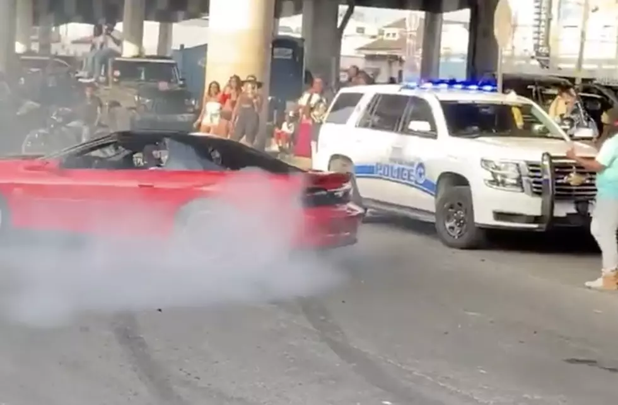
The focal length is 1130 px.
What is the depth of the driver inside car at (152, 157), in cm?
1094.5
